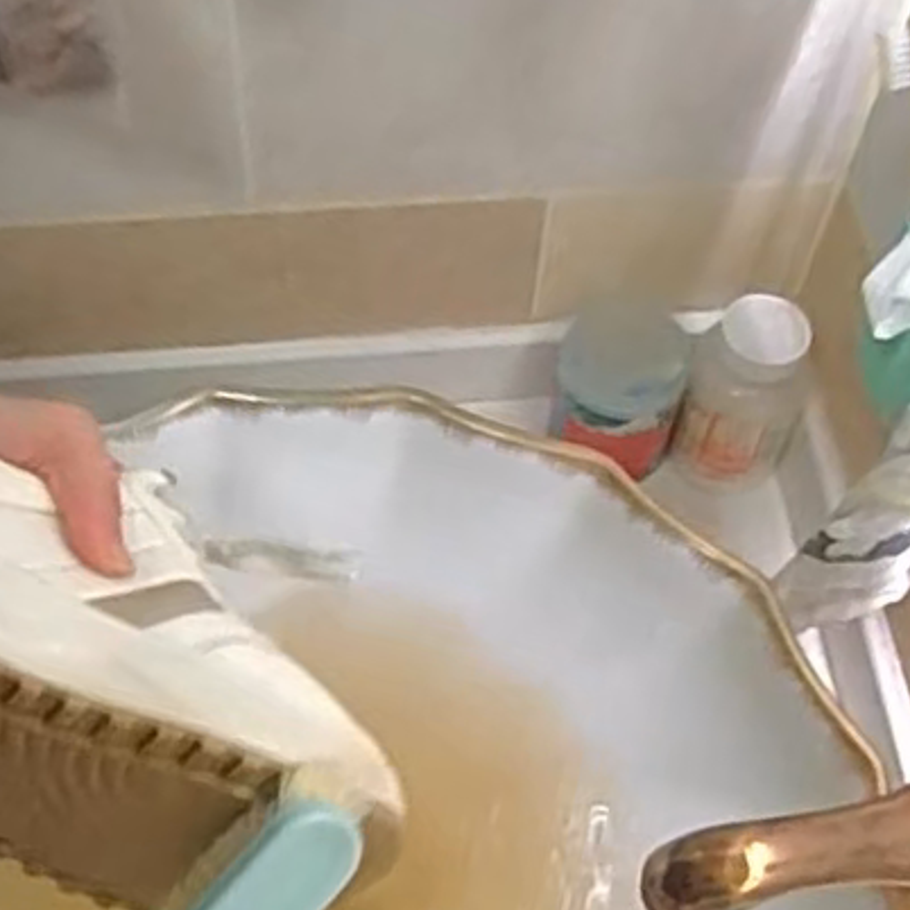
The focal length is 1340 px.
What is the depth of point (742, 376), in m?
0.704
